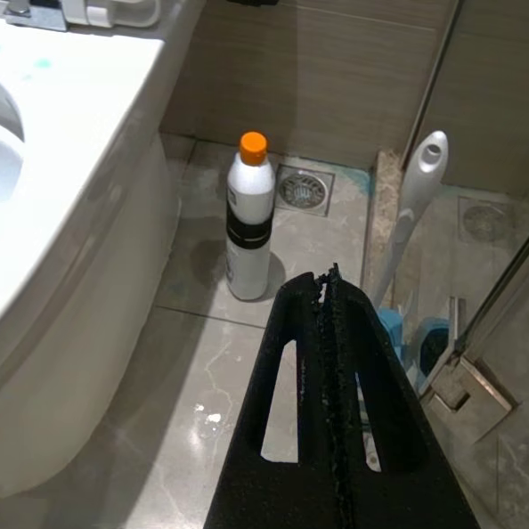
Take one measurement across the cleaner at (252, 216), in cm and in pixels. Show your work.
Physical span ≈ 5.6 cm
Edge pixels: (226, 216), (272, 216)
Apparent span = 272 - 226 = 46 px
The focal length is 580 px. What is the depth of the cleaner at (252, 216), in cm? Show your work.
Depth = focal length · physical span / apparent span = 580 · 5.6 / 46 = 70.6 cm
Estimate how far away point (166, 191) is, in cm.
83.6
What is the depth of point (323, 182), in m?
0.965
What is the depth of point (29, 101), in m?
0.468
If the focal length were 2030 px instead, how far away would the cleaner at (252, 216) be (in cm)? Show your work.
Depth = focal length · physical span / apparent span = 2030 · 5.6 / 46 = 247.1 cm
